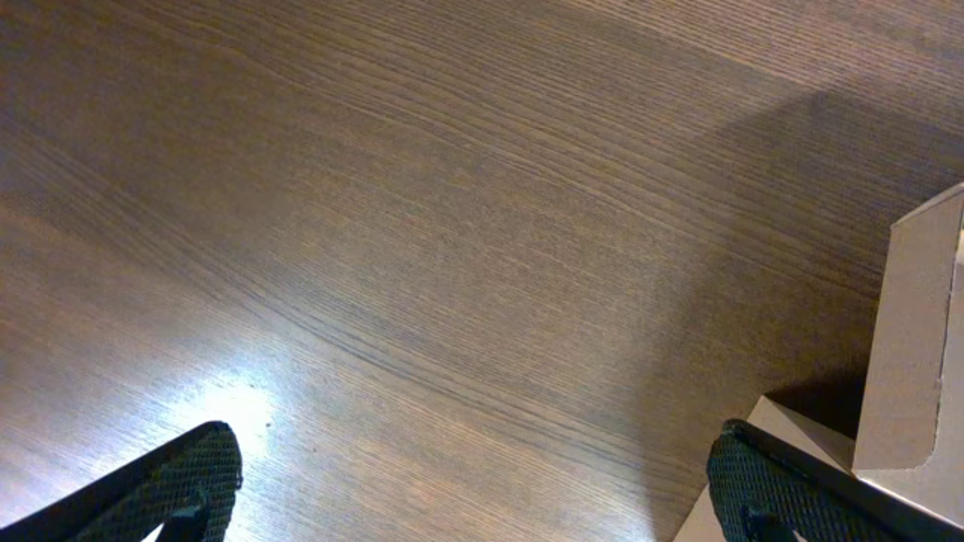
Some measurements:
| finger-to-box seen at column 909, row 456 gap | 7.5 in. |
